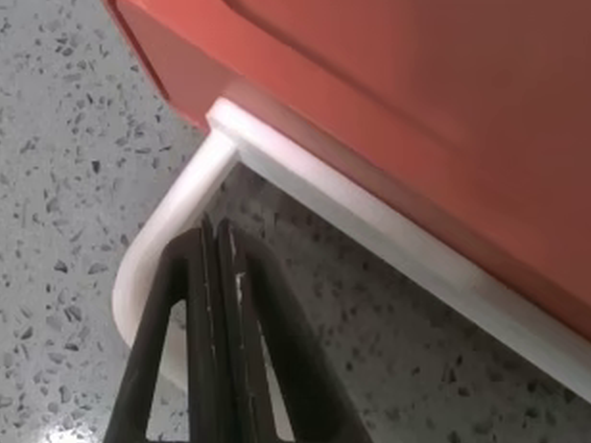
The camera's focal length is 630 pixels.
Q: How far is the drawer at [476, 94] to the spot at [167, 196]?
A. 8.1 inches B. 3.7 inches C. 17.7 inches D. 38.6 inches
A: B.
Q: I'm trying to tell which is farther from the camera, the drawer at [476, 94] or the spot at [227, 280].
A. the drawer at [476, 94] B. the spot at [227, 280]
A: B.
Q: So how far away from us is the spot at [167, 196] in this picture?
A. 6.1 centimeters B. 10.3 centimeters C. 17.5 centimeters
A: C.
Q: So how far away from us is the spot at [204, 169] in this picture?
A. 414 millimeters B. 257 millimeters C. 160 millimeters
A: C.
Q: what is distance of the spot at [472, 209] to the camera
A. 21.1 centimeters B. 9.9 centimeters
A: B.
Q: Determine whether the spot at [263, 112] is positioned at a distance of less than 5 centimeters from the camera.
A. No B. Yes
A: A.
